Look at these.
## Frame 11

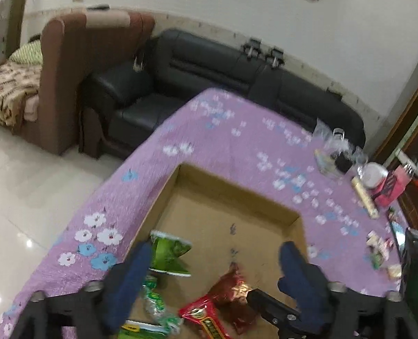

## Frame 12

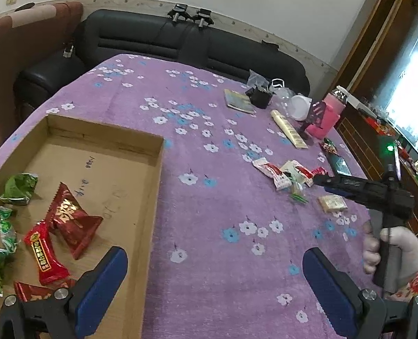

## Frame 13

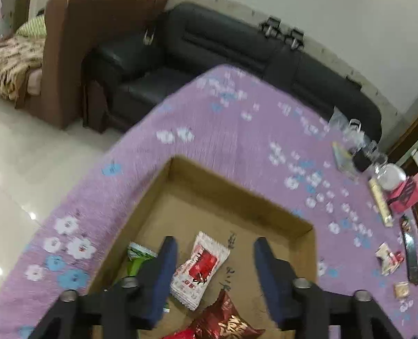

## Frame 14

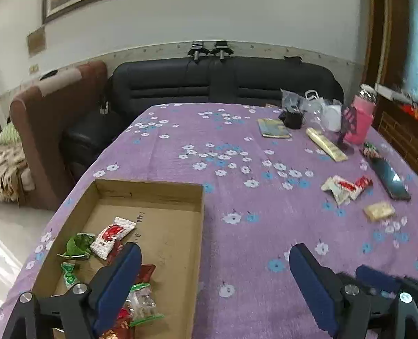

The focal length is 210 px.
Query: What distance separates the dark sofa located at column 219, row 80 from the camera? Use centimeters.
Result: 140.4 cm
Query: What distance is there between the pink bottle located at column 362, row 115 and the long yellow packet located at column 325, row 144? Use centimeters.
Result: 15.6 cm
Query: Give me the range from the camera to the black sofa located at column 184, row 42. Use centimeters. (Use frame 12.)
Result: 125.3 cm
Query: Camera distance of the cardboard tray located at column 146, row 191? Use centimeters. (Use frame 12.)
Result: 26.3 cm
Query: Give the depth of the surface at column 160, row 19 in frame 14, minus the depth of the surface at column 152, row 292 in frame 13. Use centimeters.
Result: 130.3 cm
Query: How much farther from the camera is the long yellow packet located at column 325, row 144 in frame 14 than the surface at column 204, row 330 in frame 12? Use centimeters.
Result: 32.6 cm
